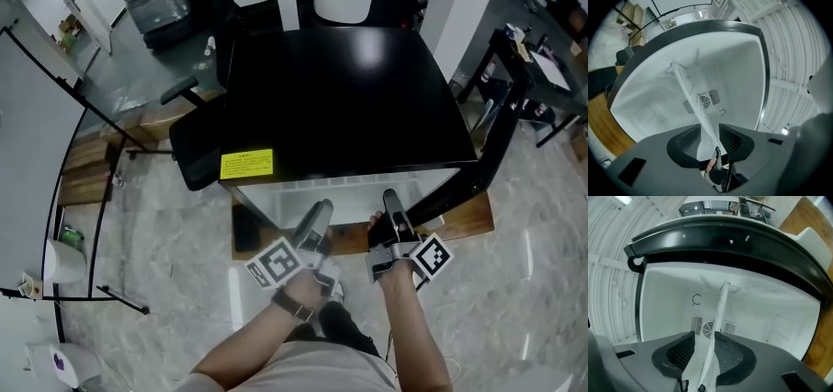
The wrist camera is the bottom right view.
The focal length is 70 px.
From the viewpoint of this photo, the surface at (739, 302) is 27.6 centimetres away.
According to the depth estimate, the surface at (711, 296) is 28.2 centimetres from the camera.
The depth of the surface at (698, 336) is 27.7 centimetres.
